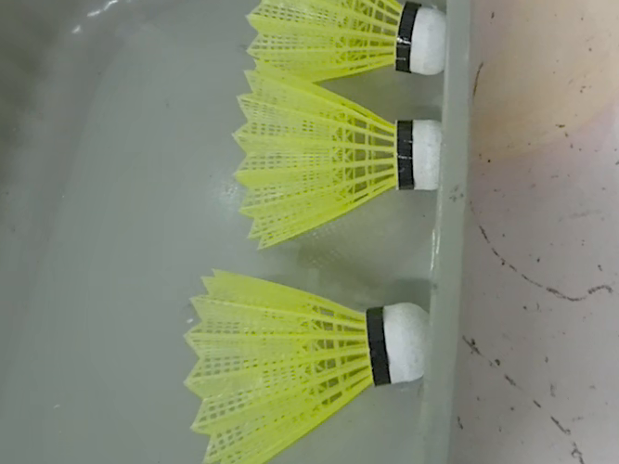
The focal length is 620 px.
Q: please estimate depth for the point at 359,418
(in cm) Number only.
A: 23.4
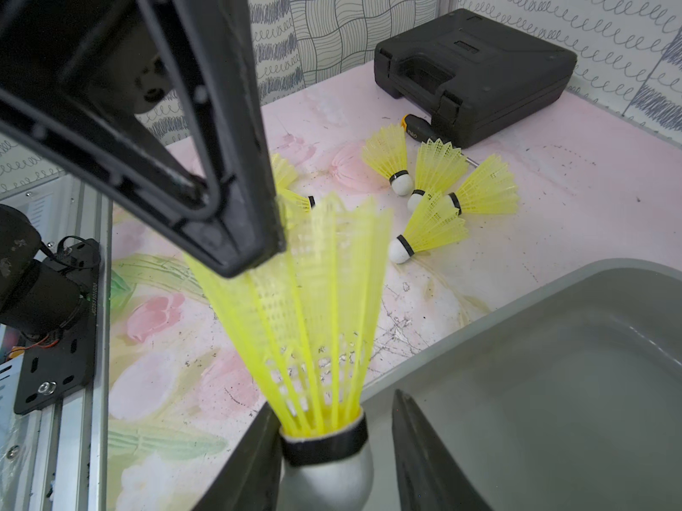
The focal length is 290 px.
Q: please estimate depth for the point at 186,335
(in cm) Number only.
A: 30.7
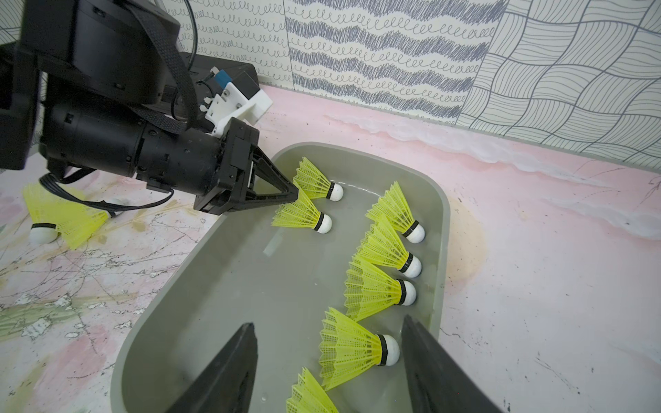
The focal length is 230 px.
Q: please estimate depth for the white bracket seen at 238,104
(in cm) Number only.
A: 25.8
